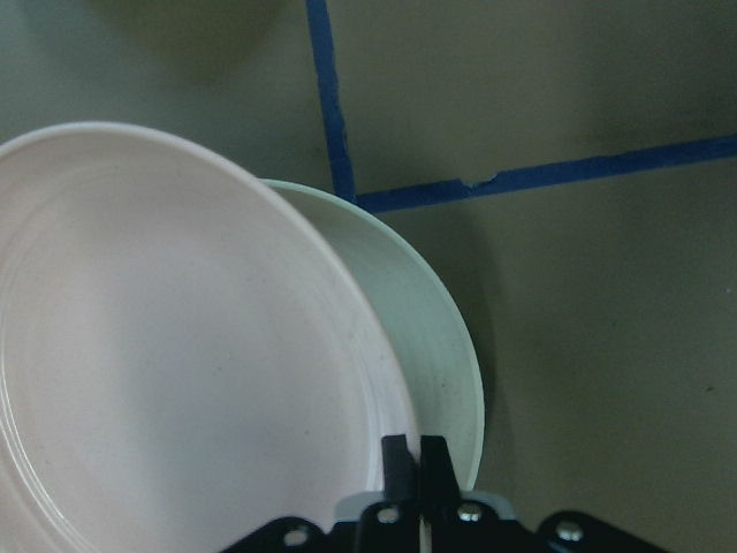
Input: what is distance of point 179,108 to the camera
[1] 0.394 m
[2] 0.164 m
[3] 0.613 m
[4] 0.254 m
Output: 4
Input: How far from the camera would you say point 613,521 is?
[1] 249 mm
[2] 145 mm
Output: 1
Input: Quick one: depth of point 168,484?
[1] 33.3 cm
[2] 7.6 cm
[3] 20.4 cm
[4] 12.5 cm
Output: 3
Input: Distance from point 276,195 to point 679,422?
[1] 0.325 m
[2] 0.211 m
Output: 2
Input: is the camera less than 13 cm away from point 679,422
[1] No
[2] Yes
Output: 1
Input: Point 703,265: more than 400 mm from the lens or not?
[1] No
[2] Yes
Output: 1
